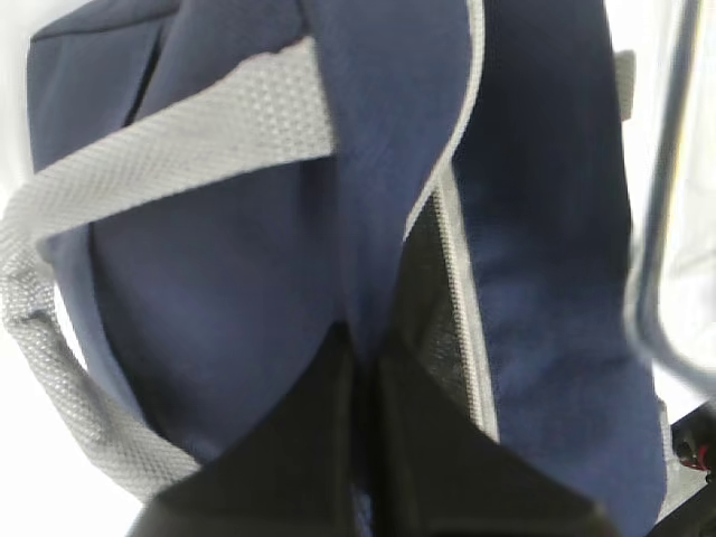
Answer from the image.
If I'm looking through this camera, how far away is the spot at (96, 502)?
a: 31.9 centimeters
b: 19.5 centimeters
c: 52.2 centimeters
a
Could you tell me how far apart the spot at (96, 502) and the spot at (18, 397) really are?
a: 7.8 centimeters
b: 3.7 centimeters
a
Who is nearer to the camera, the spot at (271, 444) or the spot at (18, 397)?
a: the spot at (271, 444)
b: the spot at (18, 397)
a
